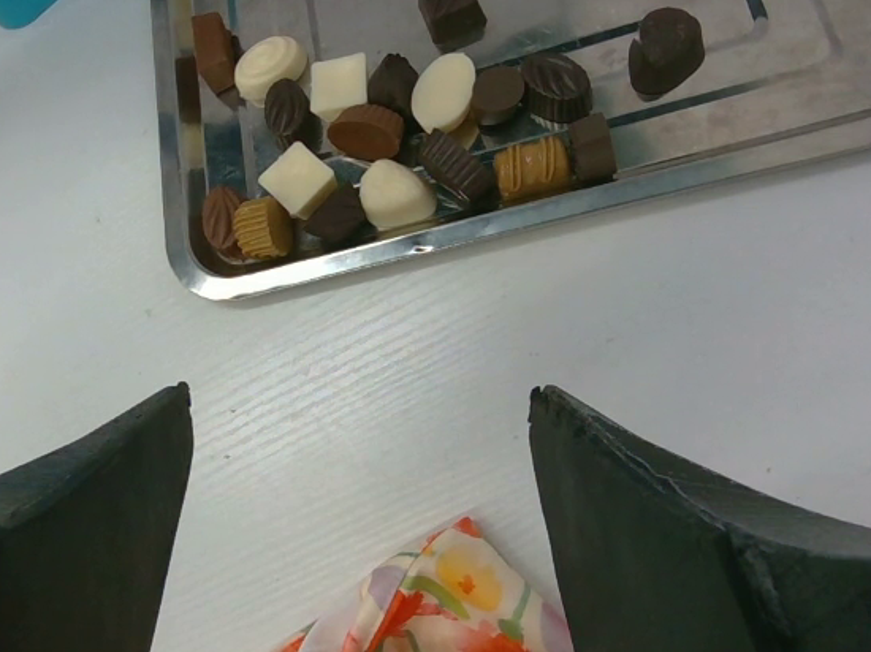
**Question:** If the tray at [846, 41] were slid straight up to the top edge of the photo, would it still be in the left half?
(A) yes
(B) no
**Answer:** (B) no

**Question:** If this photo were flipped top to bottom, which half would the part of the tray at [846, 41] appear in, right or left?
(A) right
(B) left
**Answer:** (A) right

